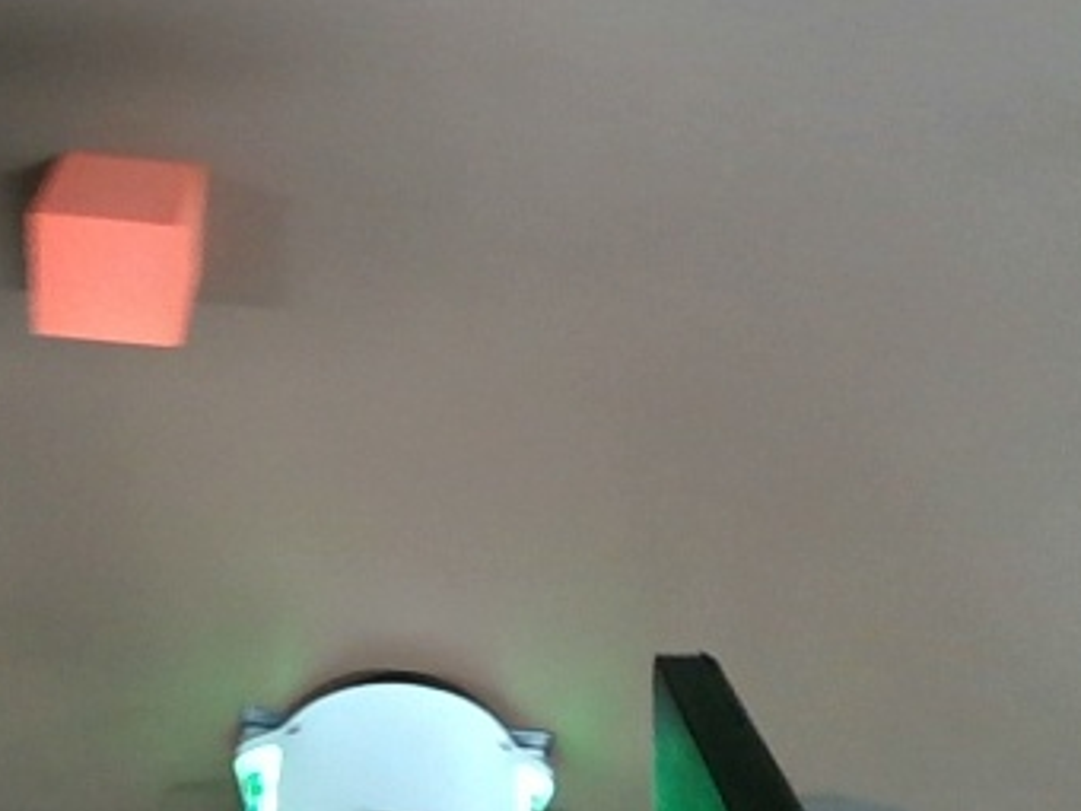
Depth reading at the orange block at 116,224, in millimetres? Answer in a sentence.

Relative to the camera, the orange block at 116,224 sits at a depth of 514 millimeters.

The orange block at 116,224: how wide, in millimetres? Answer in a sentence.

The width of the orange block at 116,224 is 73 millimeters.

